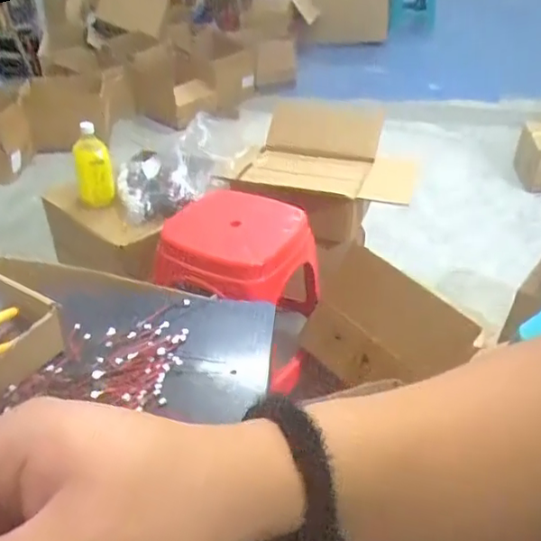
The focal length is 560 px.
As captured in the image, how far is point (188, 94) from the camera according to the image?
2.400 meters

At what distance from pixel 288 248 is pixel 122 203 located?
16.38 inches

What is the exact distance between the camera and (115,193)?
1.319 metres

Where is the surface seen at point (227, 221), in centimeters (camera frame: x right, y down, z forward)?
(-9.0, -10.3, 118.0)

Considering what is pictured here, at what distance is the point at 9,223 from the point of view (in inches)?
77.84

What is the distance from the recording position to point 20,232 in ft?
6.510

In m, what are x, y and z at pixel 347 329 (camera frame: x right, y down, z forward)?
(0.159, 0.121, 1.158)

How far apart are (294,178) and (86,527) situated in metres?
1.389

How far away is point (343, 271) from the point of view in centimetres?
107.2

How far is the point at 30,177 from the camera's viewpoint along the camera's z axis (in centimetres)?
196.8

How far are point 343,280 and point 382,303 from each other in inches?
3.71

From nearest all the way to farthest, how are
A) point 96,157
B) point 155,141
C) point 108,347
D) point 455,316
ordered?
point 108,347
point 455,316
point 96,157
point 155,141

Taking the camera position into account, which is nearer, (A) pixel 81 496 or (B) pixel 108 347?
(A) pixel 81 496

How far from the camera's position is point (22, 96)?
2297 mm

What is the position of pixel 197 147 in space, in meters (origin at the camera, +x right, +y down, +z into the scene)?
(-0.172, -0.289, 1.321)

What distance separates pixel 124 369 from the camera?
0.466 metres

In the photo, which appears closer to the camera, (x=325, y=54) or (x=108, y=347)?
(x=108, y=347)

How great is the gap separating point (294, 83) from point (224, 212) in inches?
65.22

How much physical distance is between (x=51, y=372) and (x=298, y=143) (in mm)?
2471

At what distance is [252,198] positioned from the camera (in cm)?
120.9

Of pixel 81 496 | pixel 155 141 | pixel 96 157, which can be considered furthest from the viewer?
pixel 155 141

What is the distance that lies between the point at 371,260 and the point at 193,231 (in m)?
0.368

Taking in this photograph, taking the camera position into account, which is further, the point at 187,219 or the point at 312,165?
the point at 312,165
